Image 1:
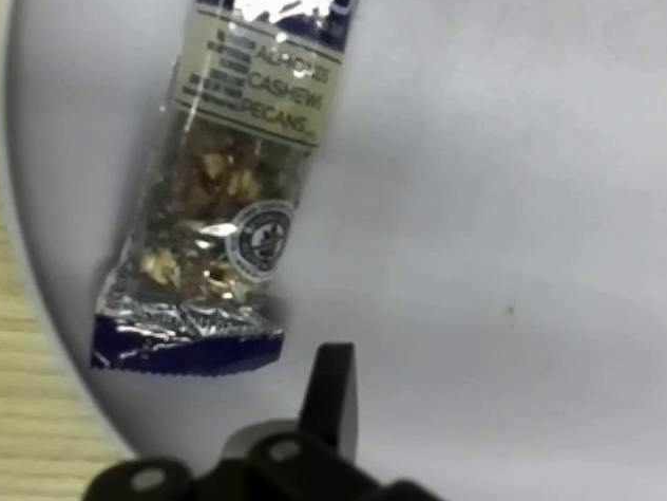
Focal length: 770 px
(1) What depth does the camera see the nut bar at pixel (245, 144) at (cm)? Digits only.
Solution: 18.1
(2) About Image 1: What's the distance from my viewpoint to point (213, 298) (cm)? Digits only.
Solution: 19.2
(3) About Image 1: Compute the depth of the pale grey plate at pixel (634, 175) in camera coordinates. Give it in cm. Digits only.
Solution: 20.7
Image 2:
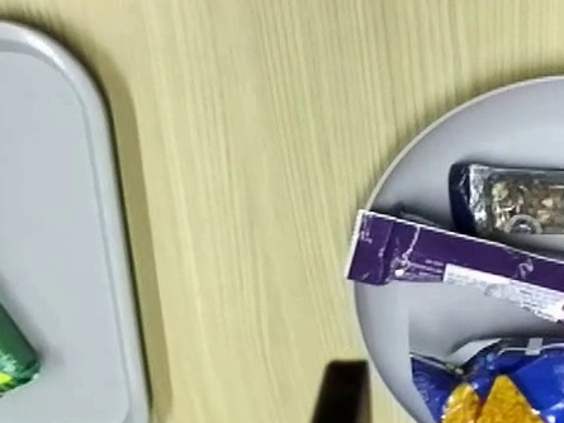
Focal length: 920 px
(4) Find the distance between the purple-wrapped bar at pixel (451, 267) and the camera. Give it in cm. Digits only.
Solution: 50.8
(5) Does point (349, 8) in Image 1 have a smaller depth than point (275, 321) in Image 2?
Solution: yep
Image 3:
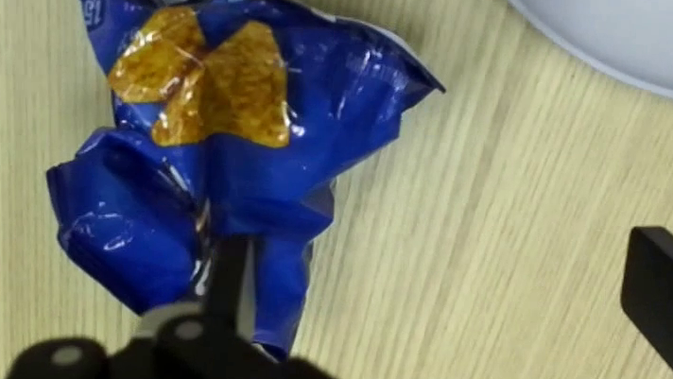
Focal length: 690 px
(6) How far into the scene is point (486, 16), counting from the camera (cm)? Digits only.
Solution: 25.0
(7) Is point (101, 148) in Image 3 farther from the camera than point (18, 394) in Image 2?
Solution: nope
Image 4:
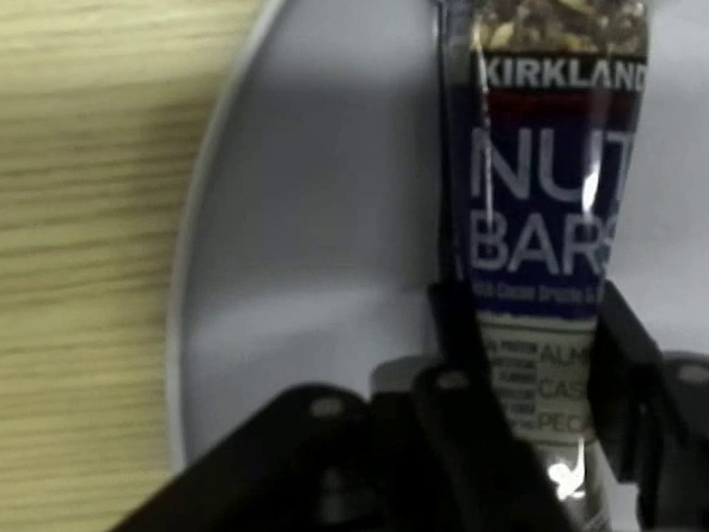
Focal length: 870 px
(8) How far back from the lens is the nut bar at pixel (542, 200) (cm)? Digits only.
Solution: 14.2
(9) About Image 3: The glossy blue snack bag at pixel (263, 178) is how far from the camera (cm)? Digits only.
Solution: 22.3
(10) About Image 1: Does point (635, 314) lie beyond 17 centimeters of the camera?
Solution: yep
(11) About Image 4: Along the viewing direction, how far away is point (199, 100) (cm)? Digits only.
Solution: 16.3
